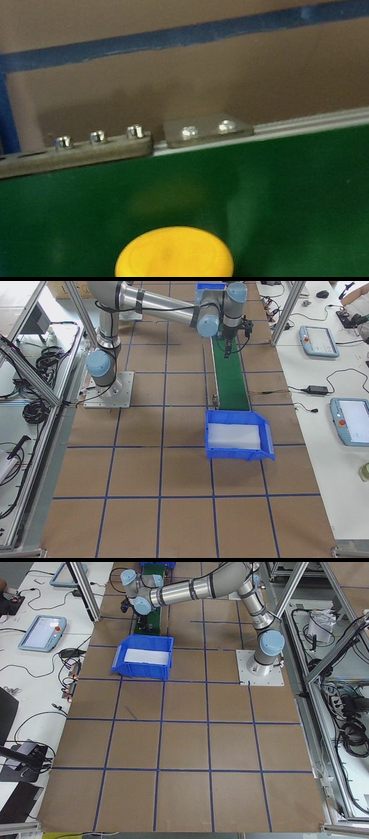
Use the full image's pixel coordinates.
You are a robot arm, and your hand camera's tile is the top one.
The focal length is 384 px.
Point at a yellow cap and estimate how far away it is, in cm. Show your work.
Location: (173, 265)
Edge pixels: (114, 269), (233, 269)
Span in pixels = 233 - 114 = 119 px
Physical span ≈ 4.3 cm
Depth = focal length * physical span / span in pixels = 384 * 4.3 / 119 = 13.9 cm
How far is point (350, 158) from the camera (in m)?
0.144
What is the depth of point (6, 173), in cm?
14.6
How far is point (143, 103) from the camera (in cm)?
20.9
